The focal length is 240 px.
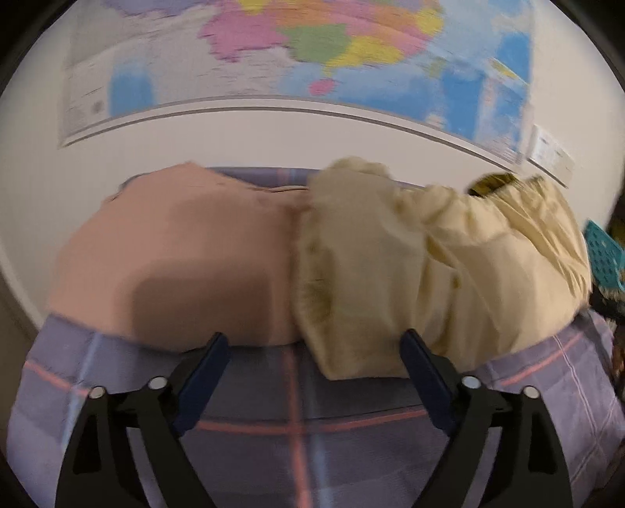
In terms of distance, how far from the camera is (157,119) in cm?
25.8

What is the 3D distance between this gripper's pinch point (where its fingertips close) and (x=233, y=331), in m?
0.046

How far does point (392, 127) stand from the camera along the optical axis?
0.987 feet

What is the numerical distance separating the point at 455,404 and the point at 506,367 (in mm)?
142

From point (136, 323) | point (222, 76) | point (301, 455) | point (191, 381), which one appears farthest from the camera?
point (222, 76)

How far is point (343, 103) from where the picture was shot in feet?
0.915

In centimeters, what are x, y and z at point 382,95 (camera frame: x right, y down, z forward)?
(10.2, -24.7, 27.1)

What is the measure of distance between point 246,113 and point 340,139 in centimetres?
14.2

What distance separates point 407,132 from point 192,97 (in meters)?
0.326

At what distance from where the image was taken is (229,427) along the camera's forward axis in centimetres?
10.0

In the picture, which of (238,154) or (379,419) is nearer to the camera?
(379,419)

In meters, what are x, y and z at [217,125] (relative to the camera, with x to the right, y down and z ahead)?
(-0.136, -0.205, 0.283)

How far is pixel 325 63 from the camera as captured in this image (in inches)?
9.44

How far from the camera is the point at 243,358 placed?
0.441 ft

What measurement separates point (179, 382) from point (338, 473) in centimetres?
8.8

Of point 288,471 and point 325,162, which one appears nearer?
point 288,471

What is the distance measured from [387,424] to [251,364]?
3.45 inches

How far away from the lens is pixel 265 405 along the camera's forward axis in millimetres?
114

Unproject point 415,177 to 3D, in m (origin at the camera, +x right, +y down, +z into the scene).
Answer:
(0.171, -0.150, 0.353)

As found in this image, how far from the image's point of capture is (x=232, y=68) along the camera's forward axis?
0.232 m

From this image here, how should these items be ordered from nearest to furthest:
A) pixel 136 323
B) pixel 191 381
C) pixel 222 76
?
pixel 191 381 < pixel 136 323 < pixel 222 76

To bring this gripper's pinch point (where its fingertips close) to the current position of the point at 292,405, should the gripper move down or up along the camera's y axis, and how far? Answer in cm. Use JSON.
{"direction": "down", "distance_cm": 4.1}

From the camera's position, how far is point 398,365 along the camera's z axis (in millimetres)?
113

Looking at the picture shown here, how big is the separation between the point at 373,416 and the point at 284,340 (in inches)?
2.77

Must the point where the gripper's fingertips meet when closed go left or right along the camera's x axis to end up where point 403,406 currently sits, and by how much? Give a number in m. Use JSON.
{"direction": "right", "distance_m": 0.055}

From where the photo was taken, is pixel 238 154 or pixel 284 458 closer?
pixel 284 458

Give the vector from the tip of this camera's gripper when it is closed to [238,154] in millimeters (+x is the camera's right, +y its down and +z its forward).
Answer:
(-109, -202, 185)
